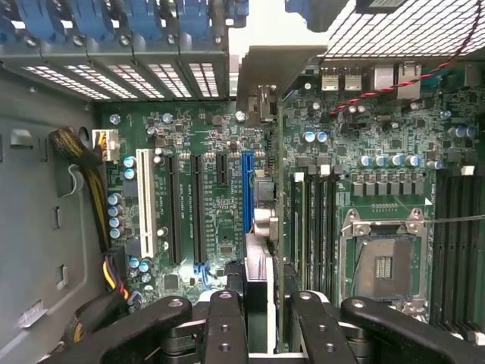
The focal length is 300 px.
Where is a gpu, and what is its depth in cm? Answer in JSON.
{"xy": [258, 273], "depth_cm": 12.4}
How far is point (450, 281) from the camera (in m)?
0.258
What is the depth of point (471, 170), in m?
0.232
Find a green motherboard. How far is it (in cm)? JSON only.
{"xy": [204, 137], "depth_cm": 24.2}
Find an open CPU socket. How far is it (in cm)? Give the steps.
Pixel: (382, 266)
Edge pixels: (340, 260), (426, 260)
Size in the image = 426 − 340 = 86 px
True size ≈ 7.6 cm
Depth = focal length × true size ÷ size in the image = 300 × 7.6 ÷ 86 = 26.5 cm
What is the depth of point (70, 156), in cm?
17.4
